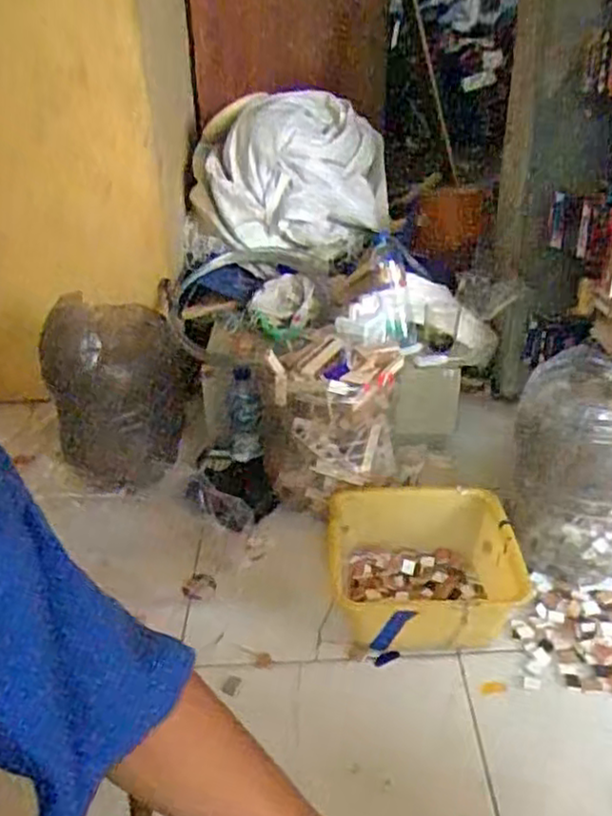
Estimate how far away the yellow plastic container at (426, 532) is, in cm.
107.8
